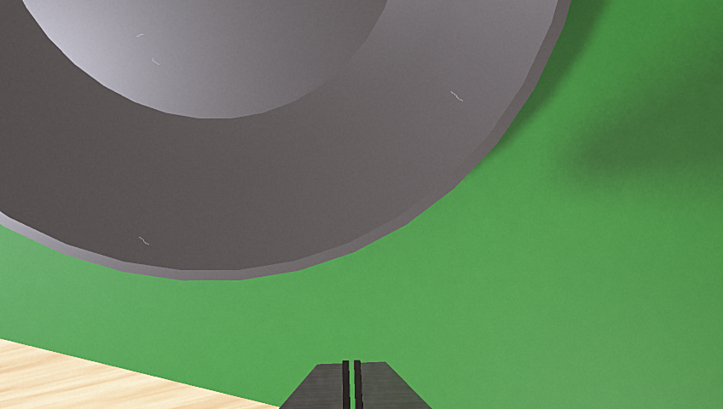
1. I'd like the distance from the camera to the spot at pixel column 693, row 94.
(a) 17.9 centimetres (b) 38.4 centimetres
a
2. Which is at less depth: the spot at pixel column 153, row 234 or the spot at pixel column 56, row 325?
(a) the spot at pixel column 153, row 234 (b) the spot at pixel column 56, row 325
a
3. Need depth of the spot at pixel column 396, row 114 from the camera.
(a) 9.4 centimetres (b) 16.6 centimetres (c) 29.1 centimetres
b
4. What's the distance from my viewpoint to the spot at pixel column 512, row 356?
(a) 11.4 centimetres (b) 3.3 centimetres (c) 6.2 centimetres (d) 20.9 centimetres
d
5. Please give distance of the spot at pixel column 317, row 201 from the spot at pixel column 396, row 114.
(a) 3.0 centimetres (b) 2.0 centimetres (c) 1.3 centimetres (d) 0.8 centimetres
a
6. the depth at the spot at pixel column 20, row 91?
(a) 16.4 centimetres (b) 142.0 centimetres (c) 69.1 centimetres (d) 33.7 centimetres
a
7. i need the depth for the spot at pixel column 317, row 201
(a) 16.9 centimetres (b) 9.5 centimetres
a
